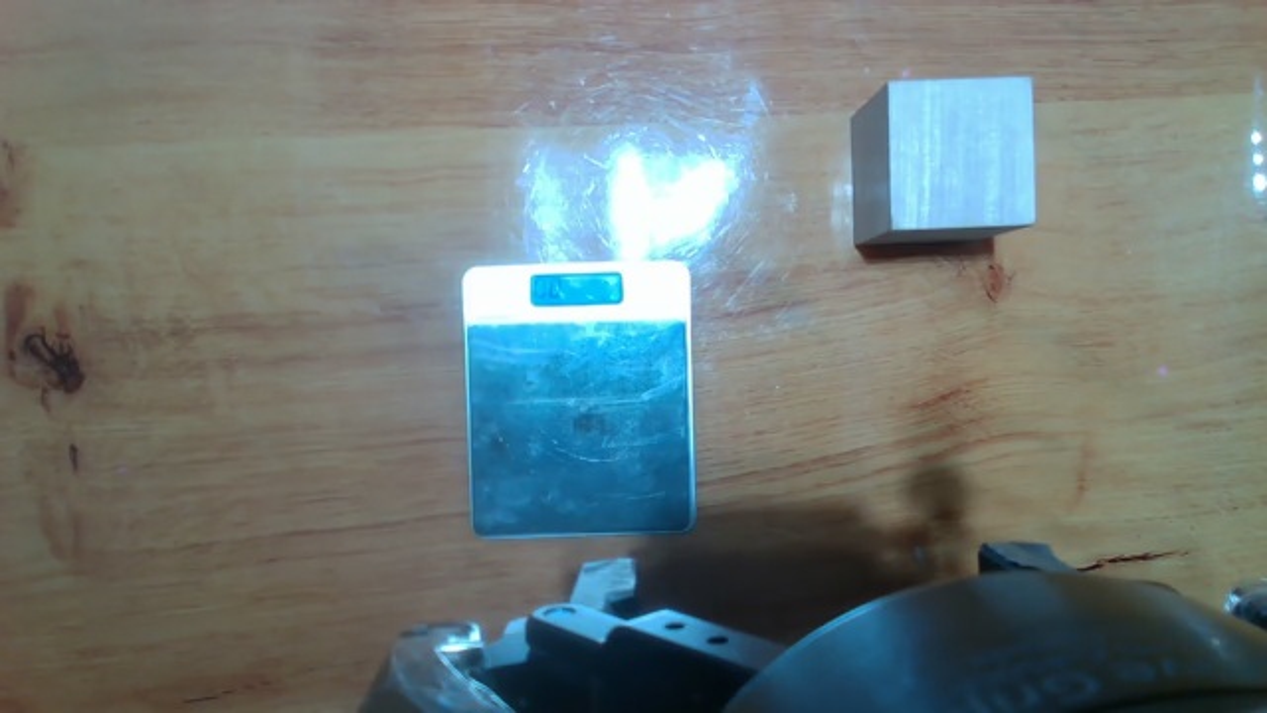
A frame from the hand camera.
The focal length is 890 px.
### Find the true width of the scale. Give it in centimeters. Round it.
about 10 centimetres

